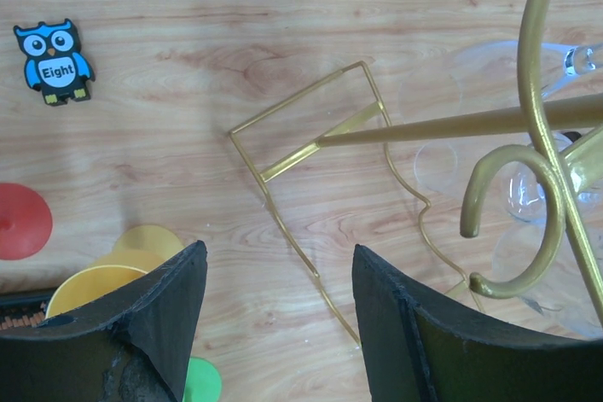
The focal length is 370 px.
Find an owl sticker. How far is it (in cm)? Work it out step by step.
Location: (57, 70)
Edge pixels: (25, 69), (81, 55)
Size in pixels = √((81 − 25)² + (69 − 55)²) = 58 px
Real size ≈ 5.0 cm
Depth = focal length × real size / size in pixels = 370 × 5.0 / 58 = 31.9 cm
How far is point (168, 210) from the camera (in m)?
0.387
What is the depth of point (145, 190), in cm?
37.9
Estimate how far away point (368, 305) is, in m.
0.120
